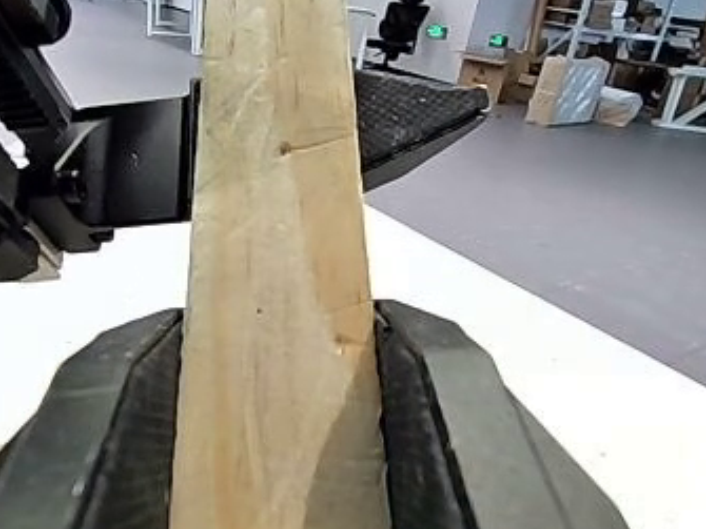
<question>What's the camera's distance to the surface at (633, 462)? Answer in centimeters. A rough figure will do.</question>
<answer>It's about 37 centimeters away.</answer>
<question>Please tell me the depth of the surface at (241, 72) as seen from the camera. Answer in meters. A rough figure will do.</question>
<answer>Close to 0.12 meters.</answer>
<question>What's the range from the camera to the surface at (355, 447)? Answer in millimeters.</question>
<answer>90 millimeters.</answer>
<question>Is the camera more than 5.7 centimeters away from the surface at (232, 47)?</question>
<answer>yes</answer>
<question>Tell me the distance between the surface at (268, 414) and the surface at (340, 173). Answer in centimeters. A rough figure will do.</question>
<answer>Around 4 centimeters.</answer>
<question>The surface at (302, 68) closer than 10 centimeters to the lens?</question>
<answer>no</answer>
